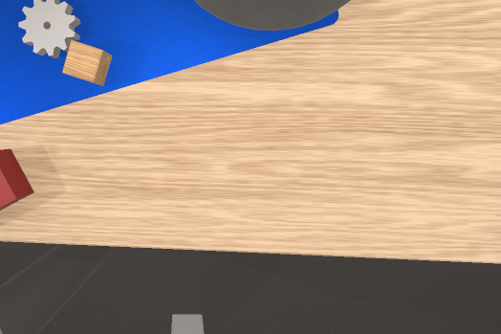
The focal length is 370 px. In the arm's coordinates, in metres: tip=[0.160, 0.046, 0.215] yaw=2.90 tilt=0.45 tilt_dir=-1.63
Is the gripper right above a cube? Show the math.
Cube: at (87, 62)
Spot straight below the gripper: (176, 197)
Error right in the picture ≈ -0.071 m
Error up in the picture ≈ 0.118 m
Picture right, in the arm's axes = (cos(yaw), sin(yaw)) = (cos(2.90), sin(2.90)) = (-0.971, 0.239)
Picture up, in the arm's axes = (-sin(yaw), cos(yaw)) = (-0.239, -0.971)
Move = error right · picture right + error up · picture up = -0.071 · (-0.971, 0.239) + 0.118 · (-0.239, -0.971) = (0.041, -0.132) m
Goal = tip + move = (0.160, 0.046) + (0.041, -0.132) = (0.201, -0.086) m
Length of the move = √(0.041² + (-0.132)²) = 0.138 m
Lined up (within 0.02 m)? 0.138 ≥ 0.02, so no
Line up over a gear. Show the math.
Gear: at (49, 26)
Spot straight below the gripper: (176, 197)
Error right in the picture ≈ -0.116 m
Error up in the picture ≈ 0.155 m
Picture right, in the arm's axes = (cos(yaw), sin(yaw)) = (cos(2.90), sin(2.90)) = (-0.971, 0.239)
Picture up, in the arm's axes = (-sin(yaw), cos(yaw)) = (-0.239, -0.971)
Move = error right · picture right + error up · picture up = -0.116 · (-0.971, 0.239) + 0.155 · (-0.239, -0.971) = (0.076, -0.178) m
Goal = tip + move = (0.160, 0.046) + (0.076, -0.178) = (0.236, -0.132) m
Length of the move = √(0.076² + (-0.178)²) = 0.194 m
Lined up before the move (within 0.02 m)? 0.194 ≥ 0.02, so no
